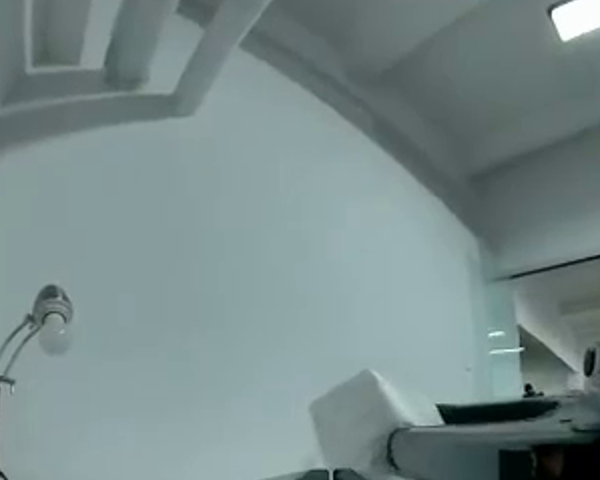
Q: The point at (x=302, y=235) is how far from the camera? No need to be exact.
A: It's about 109 cm away.
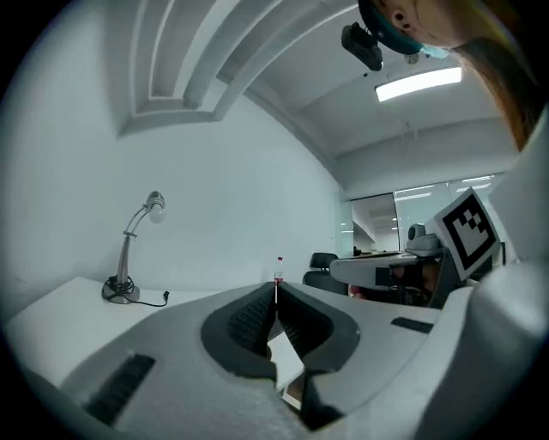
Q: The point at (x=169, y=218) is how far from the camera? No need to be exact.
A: It's about 54 cm away.
